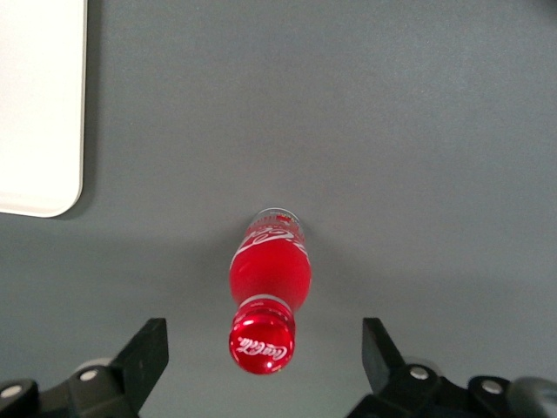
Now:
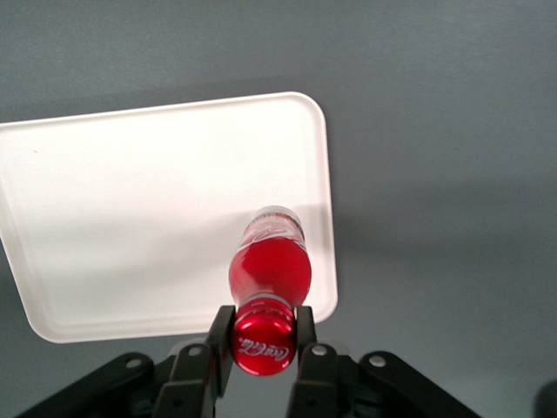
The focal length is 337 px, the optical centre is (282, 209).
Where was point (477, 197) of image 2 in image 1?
[280, 101]
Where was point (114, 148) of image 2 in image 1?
out of view
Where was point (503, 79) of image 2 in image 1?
out of view
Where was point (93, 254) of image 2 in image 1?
out of view
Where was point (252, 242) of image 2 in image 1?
moved
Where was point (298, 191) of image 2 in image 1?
[49, 36]
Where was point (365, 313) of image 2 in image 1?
[121, 229]
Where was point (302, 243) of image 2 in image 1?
moved
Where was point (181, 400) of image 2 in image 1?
on the gripper
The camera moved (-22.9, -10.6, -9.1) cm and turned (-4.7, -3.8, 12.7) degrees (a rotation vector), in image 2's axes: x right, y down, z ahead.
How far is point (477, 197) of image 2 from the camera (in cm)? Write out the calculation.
Same point in image 1: (280, 101)
Lens distortion: small
Without the rotation = (280, 101) rotated by (4.7, 3.8, -12.7) degrees = (275, 71)
Shift in x = 275 - 477 = -202 px
Pixels from centre = 275 - 282 = -7 px
Depth = (focal length × move right - pixels from centre × move ahead) / shift = (337 × (-22.9) - (-7) × (-9.1)) / (-202) = (-7717.3 - 63.7) / (-202) = -7781 / (-202) = 38.5 cm
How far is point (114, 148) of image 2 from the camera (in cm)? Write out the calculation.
Same point in image 1: out of view, so can't triangulate
Estimated depth ≈ 36.5 cm
